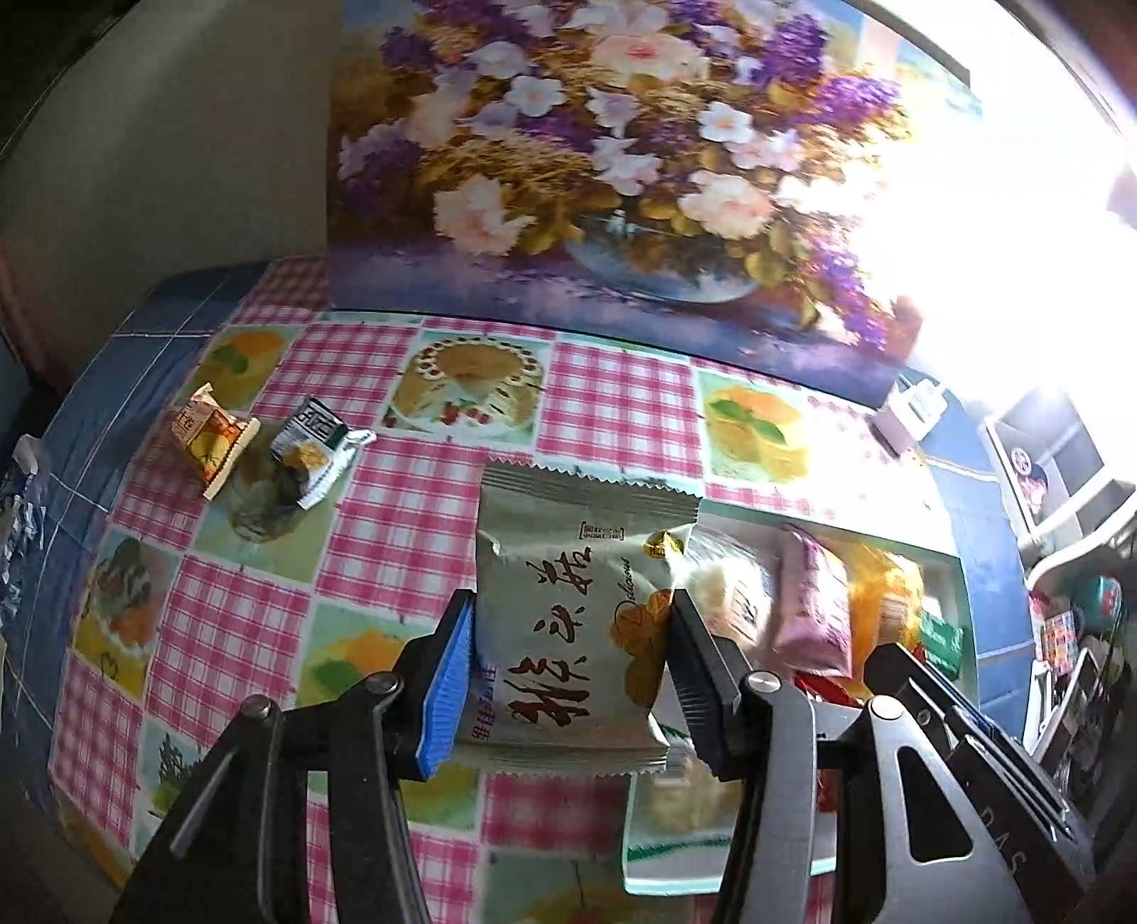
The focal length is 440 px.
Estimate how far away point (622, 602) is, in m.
0.111
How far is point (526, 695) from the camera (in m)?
0.102
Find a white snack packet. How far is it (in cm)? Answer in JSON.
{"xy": [578, 559], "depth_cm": 11.7}
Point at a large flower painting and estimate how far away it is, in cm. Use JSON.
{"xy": [657, 171], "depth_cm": 27.2}
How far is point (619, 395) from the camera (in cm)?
34.3
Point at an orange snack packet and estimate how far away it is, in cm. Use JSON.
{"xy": [207, 431], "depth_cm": 24.5}
